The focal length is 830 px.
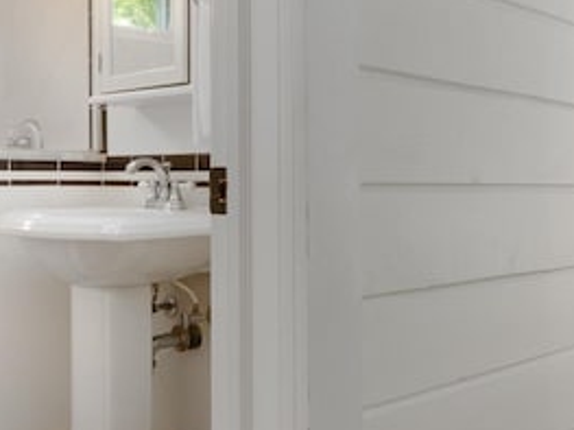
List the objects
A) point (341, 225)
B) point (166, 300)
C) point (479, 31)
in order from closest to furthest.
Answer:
point (341, 225), point (479, 31), point (166, 300)

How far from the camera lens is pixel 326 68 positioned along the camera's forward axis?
90cm

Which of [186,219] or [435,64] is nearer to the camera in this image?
[435,64]

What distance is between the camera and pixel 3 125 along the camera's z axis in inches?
106

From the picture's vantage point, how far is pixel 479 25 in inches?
44.8

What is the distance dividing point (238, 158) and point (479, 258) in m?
0.40

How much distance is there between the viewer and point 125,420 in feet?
7.26

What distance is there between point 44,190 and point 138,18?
2.07 feet

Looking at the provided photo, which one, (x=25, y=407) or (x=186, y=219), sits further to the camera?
(x=25, y=407)

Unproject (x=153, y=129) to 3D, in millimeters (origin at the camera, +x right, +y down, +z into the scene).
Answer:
(-416, -269, 2597)

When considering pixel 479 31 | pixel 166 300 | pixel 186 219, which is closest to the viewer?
pixel 479 31

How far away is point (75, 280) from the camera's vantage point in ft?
7.00

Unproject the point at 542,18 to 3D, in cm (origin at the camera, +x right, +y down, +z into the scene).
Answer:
(41, -31, 129)

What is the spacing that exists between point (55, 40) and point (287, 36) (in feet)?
6.80

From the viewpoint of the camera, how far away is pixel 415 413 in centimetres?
103

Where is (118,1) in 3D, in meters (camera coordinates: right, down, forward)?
(-0.53, -0.68, 2.60)

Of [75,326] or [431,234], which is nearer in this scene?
[431,234]

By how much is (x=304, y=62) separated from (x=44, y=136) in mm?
2037

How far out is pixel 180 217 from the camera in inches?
81.5

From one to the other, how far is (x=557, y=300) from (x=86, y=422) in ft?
4.59

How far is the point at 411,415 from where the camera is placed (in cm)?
103

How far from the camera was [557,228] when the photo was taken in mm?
1325

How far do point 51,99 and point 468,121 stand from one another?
76.6 inches
